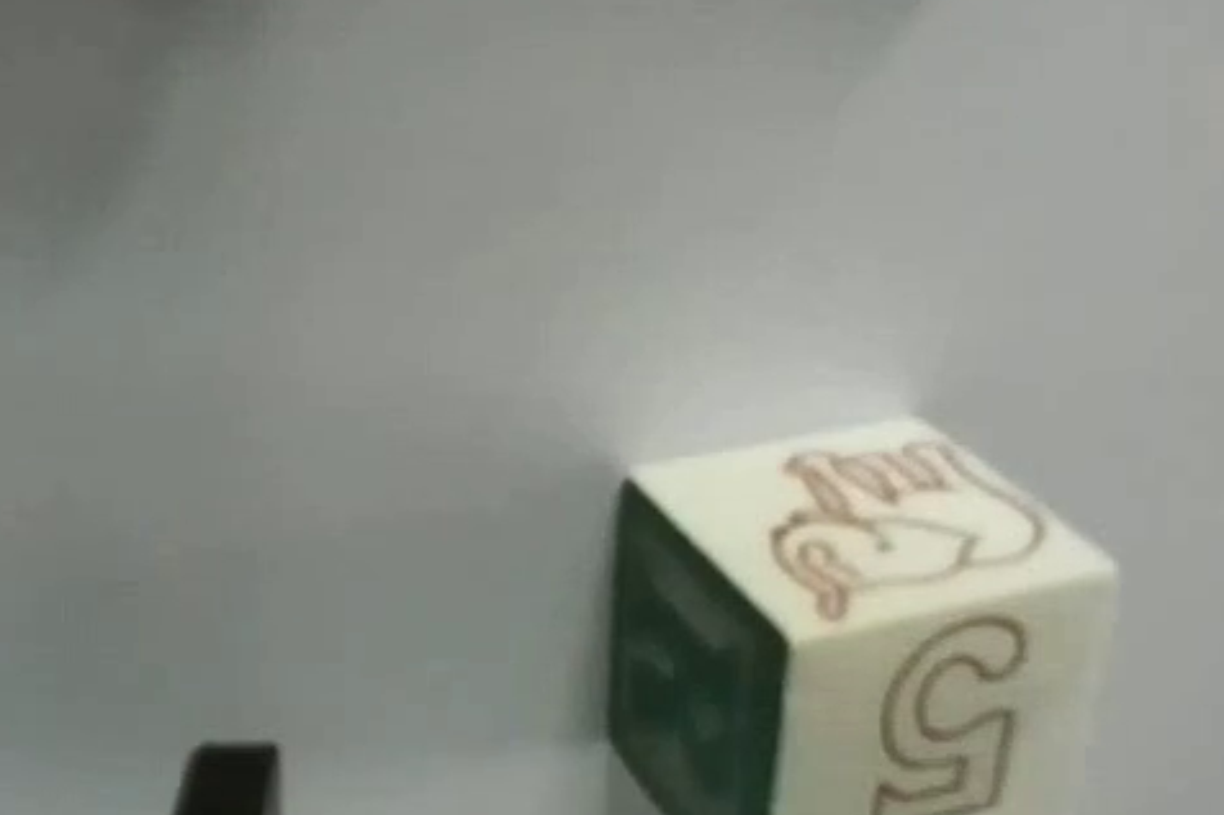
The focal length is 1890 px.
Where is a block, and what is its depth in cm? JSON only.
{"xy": [855, 595], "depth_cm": 14.8}
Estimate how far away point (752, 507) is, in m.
0.16
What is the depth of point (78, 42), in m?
0.13
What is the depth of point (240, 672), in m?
0.16
